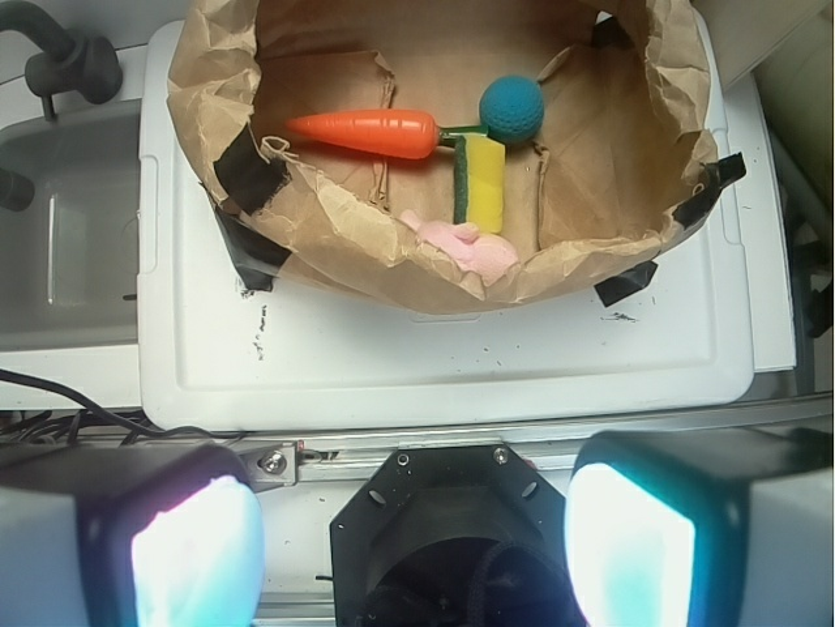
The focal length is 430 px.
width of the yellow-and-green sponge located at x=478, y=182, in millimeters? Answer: 30
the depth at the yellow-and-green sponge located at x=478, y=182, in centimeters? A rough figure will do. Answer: 26
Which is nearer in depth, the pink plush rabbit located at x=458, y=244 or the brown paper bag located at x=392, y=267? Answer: brown paper bag
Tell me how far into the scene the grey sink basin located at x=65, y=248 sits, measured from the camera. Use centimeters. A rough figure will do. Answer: 32
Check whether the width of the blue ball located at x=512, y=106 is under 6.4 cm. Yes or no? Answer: Yes
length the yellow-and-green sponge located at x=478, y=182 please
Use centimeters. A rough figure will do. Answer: 6
